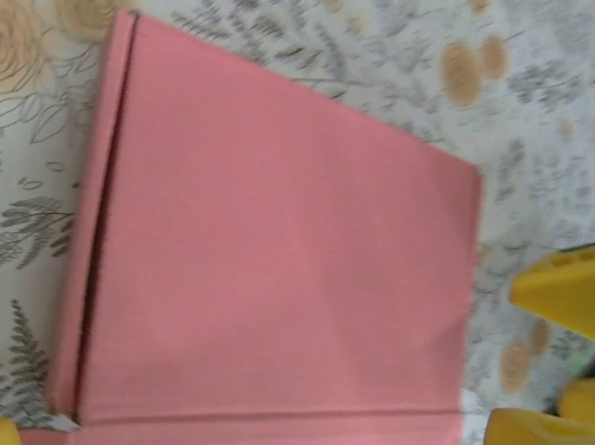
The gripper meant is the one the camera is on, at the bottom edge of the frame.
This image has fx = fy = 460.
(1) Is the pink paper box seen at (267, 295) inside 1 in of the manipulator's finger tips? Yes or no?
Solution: no
